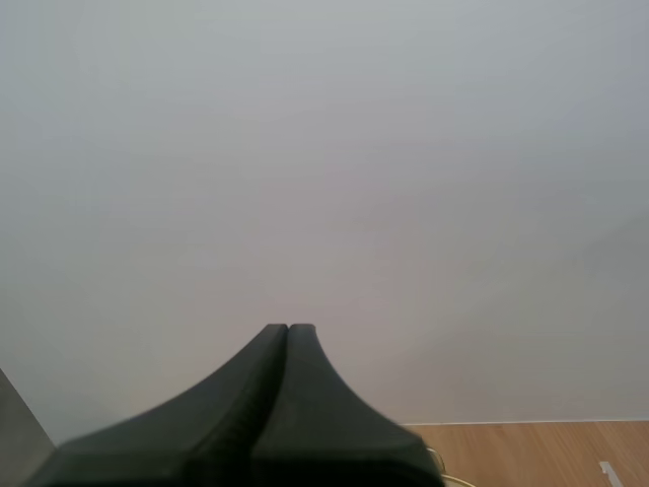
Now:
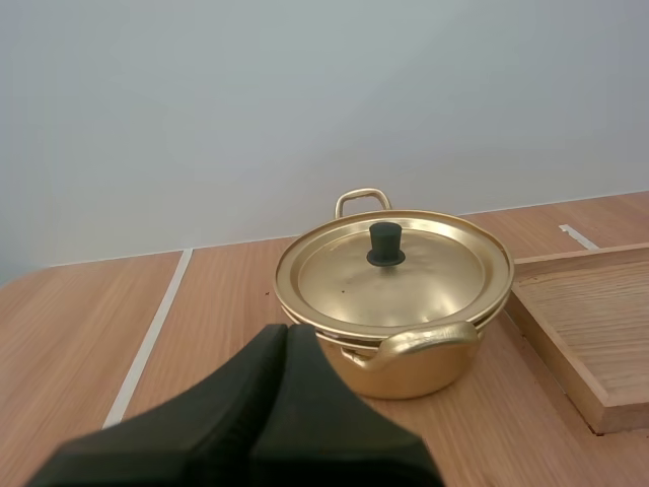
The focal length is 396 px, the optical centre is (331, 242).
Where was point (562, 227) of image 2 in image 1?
[602, 466]
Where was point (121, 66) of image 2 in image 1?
[226, 308]
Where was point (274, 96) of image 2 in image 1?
[349, 334]
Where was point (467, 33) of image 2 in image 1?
[526, 302]
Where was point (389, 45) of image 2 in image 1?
[454, 307]
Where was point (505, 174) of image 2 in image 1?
[551, 397]
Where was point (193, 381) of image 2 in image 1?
out of view
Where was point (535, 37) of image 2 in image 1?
[589, 306]
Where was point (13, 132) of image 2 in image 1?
[136, 342]
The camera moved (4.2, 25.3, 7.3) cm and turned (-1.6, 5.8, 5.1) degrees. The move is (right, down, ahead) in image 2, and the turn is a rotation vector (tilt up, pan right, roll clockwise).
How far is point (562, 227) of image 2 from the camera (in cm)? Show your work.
Same point in image 1: (602, 466)
Lens distortion: small
Corrected for the turn = (602, 466) rotated by (1.6, -5.8, -5.1) degrees = (560, 417)
Shift in y = 417 - 227 = 190 px
Pixels from centre = 417 - 242 = 175 px
Depth = (focal length * move down - pixels from centre * move ahead) / shift = (396 * 25.3 - 175 * 7.3) / 190 = (10018.8 - 1277.5) / 190 = 8741.3 / 190 = 46.0 cm
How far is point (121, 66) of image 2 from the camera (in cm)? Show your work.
Same point in image 1: (226, 308)
Lens distortion: small
Corrected for the turn = (226, 308) rotated by (1.6, -5.8, -5.1) degrees = (188, 310)
Shift in y = 310 - 66 = 244 px
Pixels from centre = 310 - 242 = 68 px
Depth = (focal length * move down - pixels from centre * move ahead) / shift = (396 * 25.3 - 68 * 7.3) / 244 = (10018.8 - 496.4) / 244 = 9522.4 / 244 = 39.0 cm
